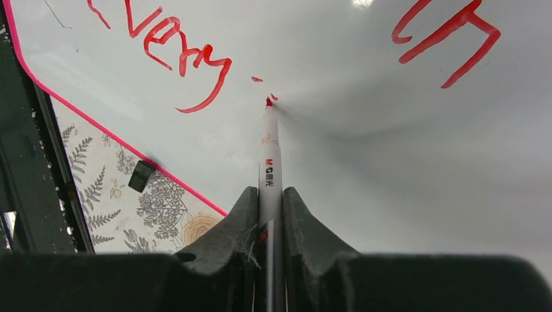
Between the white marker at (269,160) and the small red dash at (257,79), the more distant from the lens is the small red dash.
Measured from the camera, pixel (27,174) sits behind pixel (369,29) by 18cm.
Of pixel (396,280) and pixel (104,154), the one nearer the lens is pixel (396,280).
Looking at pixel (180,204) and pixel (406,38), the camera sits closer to pixel (406,38).
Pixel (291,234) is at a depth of 9cm.
